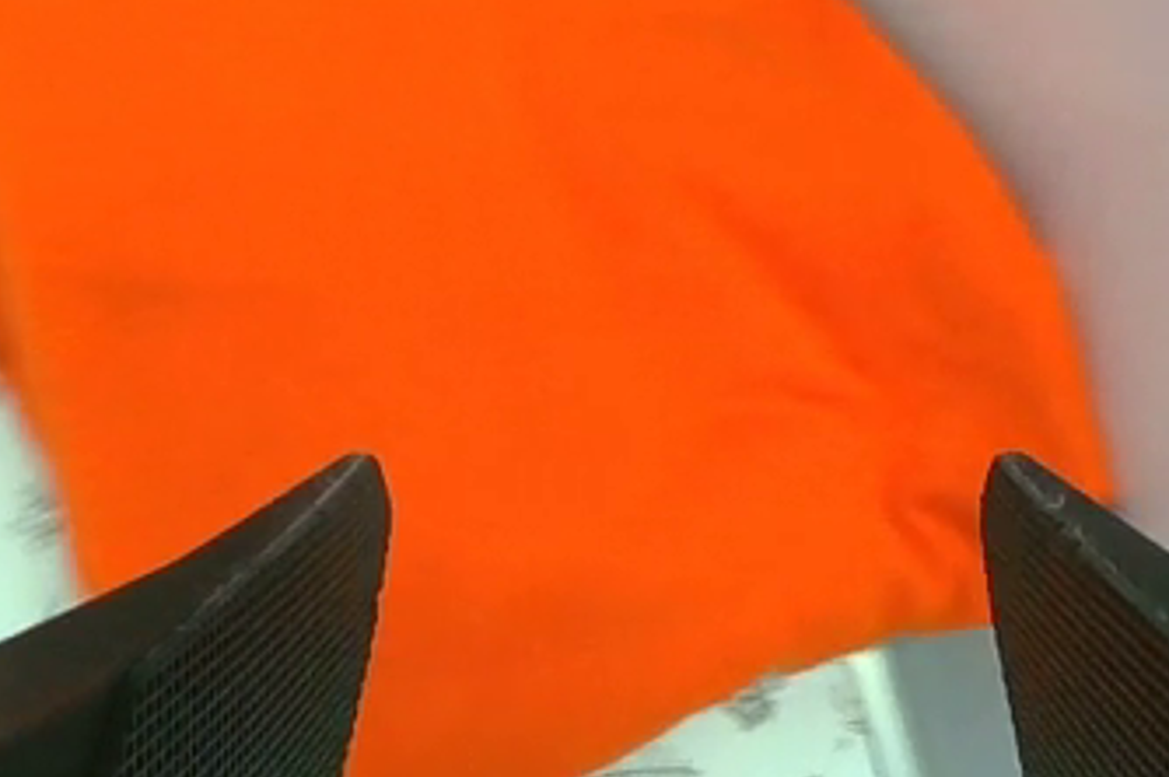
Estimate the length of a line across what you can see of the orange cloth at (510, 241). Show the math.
Actual size: about 21.9 cm
Endpoints: (39, 437), (912, 75)
Size in the image = sqrt((912 - 39)^2 + (437 - 75)^2) = 945 px
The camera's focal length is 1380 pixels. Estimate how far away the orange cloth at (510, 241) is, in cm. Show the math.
Distance from the camera = focal length * actual size / size in the image = 1380 * 21.9 / 945 = 32.0 cm
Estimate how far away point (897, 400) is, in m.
0.321
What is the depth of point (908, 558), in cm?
31.7
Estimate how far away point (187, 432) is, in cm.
27.9
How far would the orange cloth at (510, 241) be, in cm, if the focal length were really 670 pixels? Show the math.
Distance from the camera = focal length * actual size / size in the image = 670 * 21.9 / 945 = 15.5 cm
